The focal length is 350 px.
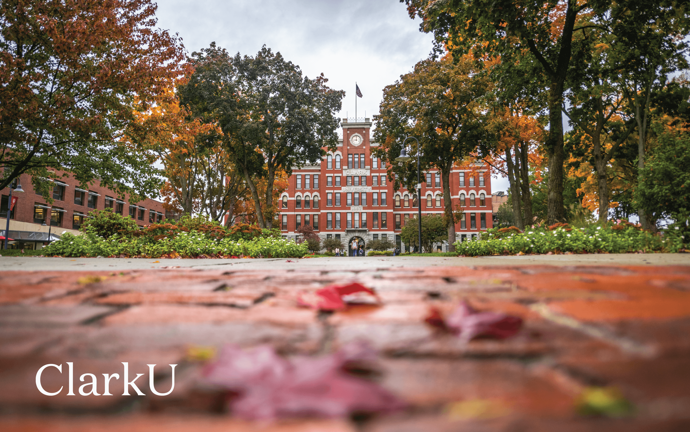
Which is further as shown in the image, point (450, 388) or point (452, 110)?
point (452, 110)

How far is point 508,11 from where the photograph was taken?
855cm

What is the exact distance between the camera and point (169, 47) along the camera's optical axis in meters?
11.0

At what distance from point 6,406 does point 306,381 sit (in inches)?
18.3

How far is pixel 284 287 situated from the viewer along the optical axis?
1.61 metres

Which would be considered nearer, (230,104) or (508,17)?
(508,17)

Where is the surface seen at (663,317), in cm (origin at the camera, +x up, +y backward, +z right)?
(-25, -87, 78)

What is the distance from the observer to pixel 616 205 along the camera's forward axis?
23781 millimetres

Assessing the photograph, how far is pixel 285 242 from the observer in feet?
30.8

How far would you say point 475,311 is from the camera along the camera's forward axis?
3.30 ft

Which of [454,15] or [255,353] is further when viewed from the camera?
[454,15]

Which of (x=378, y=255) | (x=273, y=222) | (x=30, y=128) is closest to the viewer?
(x=30, y=128)

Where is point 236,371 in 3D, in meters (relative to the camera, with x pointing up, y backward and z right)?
(-0.28, -0.63, -0.19)

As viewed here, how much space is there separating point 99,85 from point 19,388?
10889mm

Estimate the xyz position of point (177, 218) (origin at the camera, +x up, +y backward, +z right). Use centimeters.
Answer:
(-20, -3500, -1653)

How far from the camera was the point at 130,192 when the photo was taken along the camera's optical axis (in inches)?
520

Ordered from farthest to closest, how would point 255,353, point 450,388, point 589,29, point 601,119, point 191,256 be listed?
point 601,119, point 589,29, point 191,256, point 255,353, point 450,388

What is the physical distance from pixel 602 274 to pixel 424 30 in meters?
10.5

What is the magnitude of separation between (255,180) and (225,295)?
22.6 metres

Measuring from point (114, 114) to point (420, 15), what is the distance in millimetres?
10244

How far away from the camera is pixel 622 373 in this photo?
23.0 inches

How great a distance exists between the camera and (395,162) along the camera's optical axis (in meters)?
21.5

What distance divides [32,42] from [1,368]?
44.0ft
